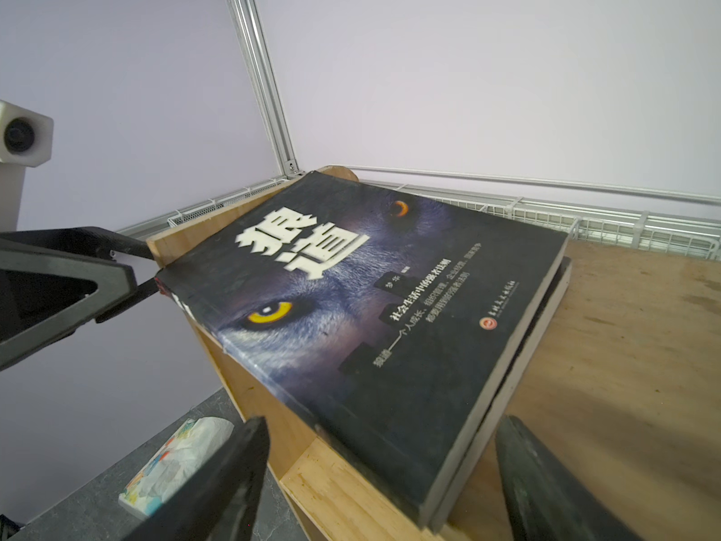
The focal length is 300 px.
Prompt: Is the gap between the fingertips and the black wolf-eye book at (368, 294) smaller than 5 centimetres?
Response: Nope

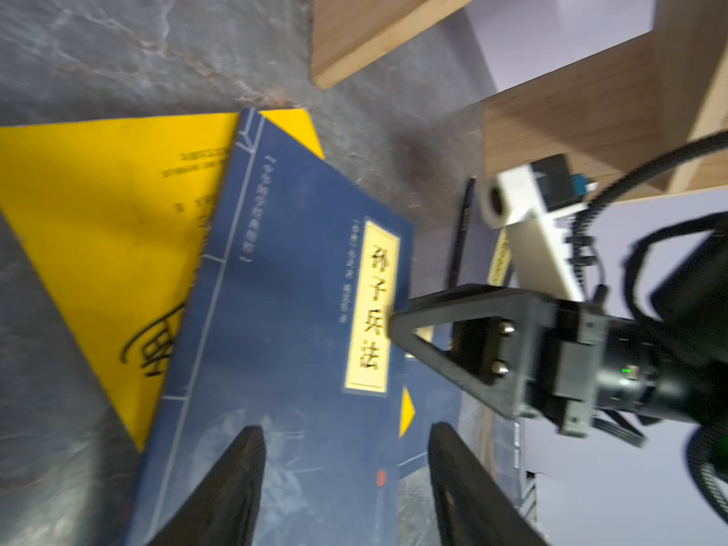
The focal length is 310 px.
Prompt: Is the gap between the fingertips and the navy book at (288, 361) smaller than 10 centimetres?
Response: Yep

